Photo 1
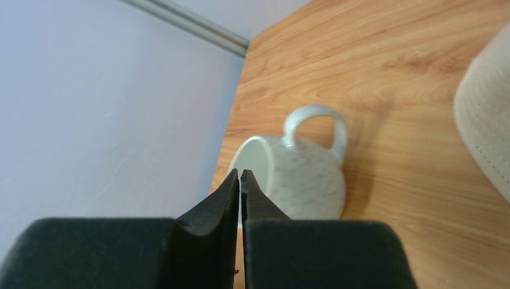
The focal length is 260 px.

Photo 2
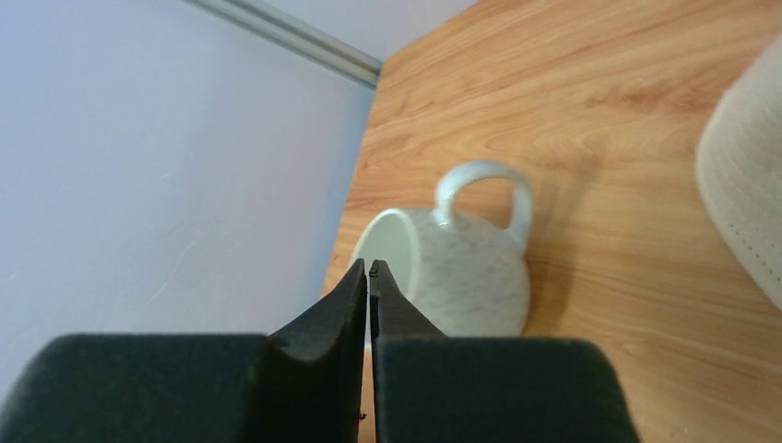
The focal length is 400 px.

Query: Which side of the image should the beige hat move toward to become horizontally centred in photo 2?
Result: left
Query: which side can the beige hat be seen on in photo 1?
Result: right
